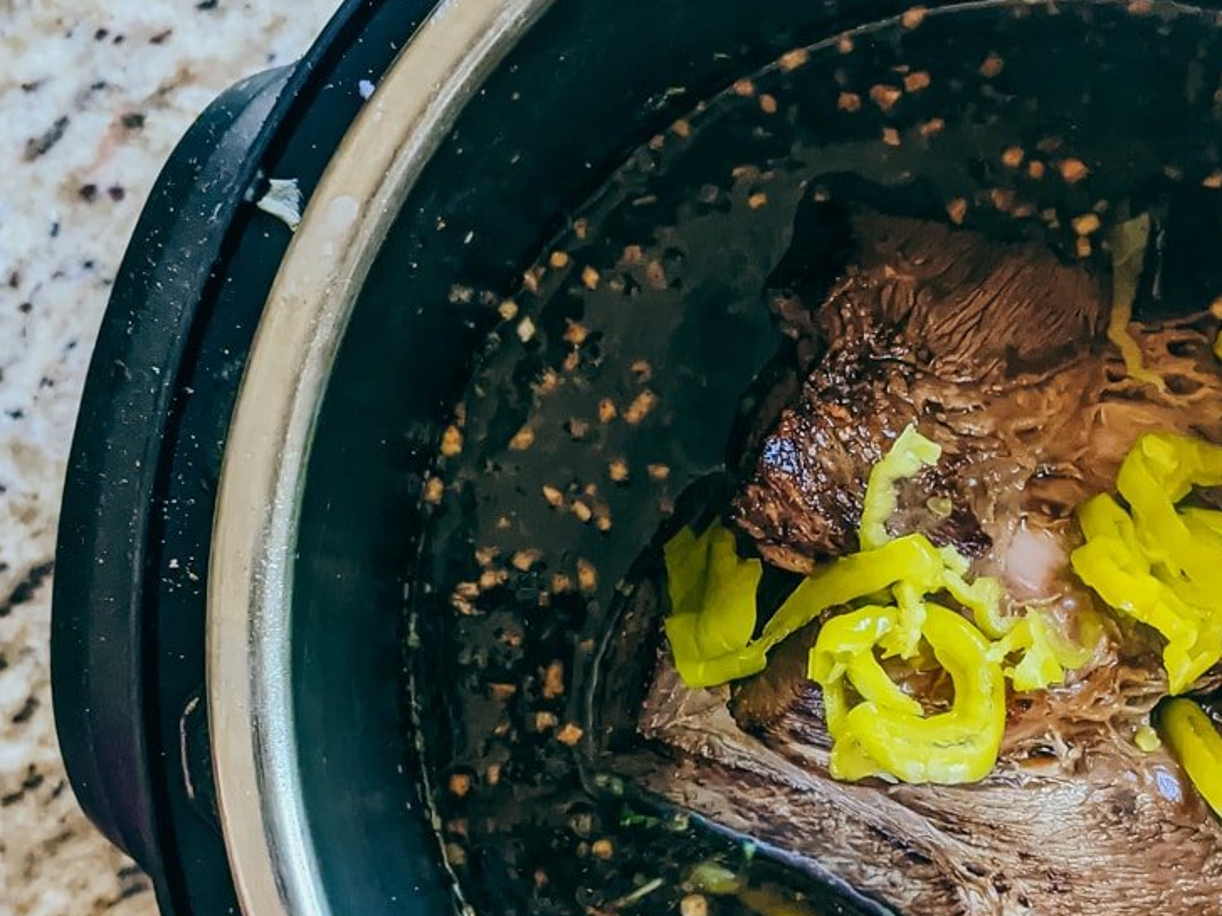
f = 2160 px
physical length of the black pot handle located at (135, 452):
9.5 centimeters.
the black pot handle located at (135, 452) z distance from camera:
27.4 centimeters.
